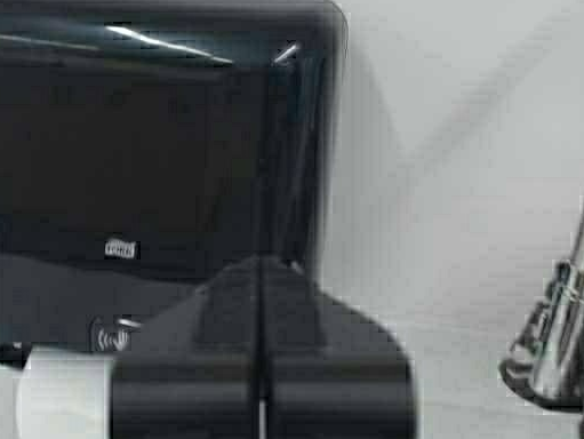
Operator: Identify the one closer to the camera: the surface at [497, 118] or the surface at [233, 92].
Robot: the surface at [233, 92]
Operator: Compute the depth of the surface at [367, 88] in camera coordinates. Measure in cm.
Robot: about 69.3 centimetres
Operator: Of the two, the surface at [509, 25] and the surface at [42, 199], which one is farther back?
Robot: the surface at [509, 25]
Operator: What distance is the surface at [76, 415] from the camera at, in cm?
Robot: about 62.6 centimetres
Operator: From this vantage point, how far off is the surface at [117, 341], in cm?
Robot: about 61.2 centimetres
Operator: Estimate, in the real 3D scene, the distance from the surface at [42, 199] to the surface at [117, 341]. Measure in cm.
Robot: about 13.0 centimetres
